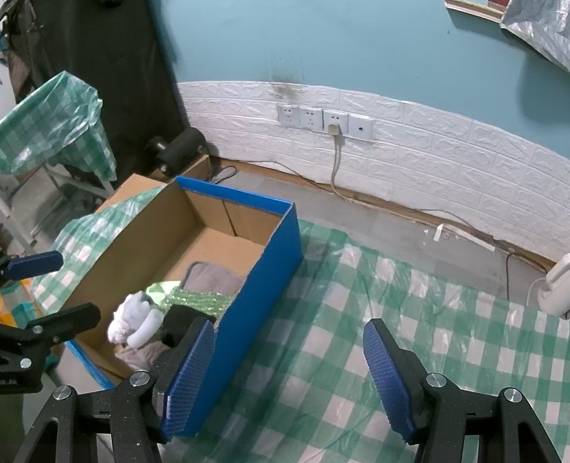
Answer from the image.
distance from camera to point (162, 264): 46 cm
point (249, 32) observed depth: 75 cm
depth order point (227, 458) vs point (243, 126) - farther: point (243, 126)
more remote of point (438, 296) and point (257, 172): point (257, 172)
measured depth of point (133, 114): 94 cm
